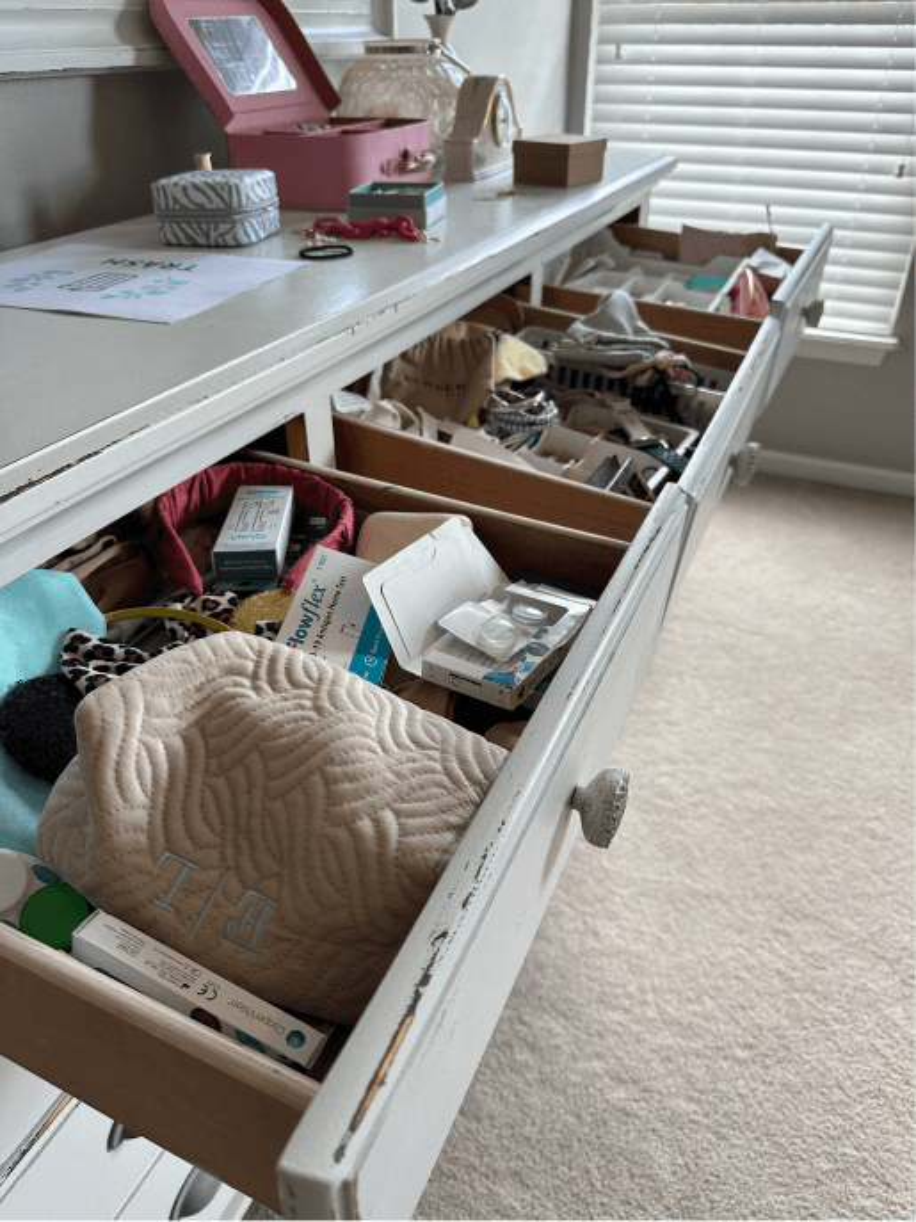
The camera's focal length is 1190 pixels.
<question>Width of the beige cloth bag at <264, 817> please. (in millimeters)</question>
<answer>216 millimeters</answer>
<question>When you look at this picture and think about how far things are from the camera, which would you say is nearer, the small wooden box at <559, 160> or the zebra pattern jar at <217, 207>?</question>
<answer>The zebra pattern jar</answer>
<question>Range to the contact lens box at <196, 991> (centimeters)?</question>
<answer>62.1 centimeters</answer>
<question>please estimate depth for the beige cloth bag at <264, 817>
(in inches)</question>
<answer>25.3 inches</answer>
